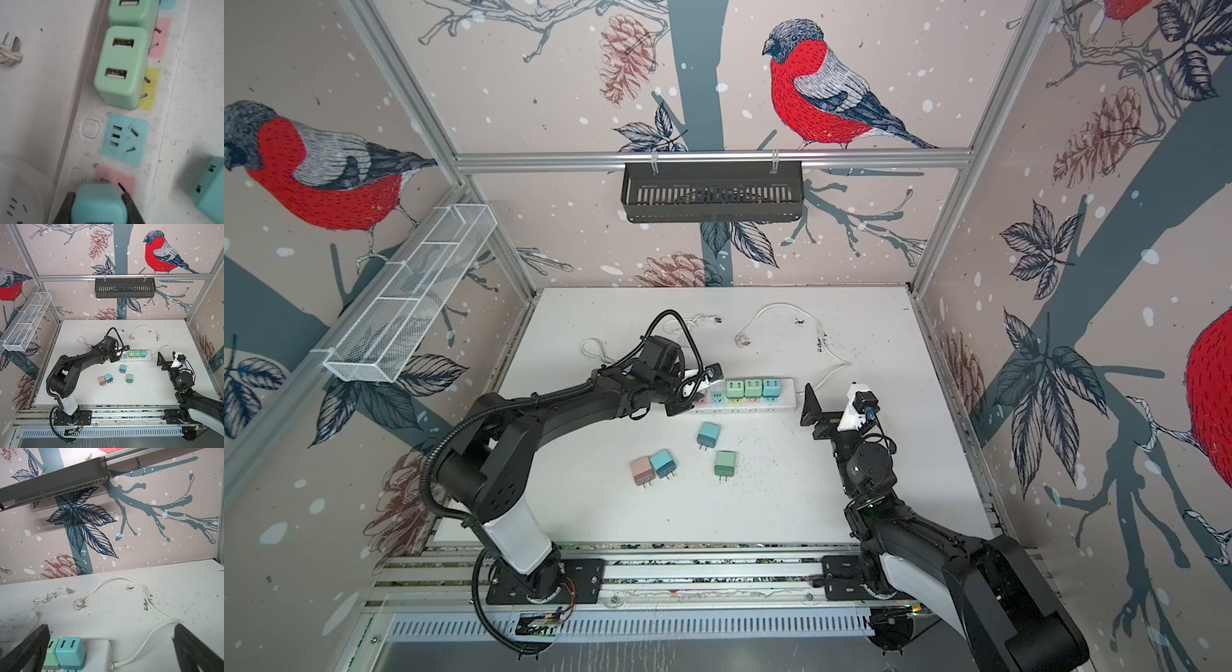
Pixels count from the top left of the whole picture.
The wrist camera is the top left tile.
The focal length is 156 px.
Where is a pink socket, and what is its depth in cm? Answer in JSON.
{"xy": [126, 181], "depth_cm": 12.2}
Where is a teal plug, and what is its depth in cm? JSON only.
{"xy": [97, 212], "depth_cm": 7.0}
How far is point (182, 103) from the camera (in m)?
0.145
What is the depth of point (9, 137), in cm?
20.6
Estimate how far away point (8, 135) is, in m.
0.207
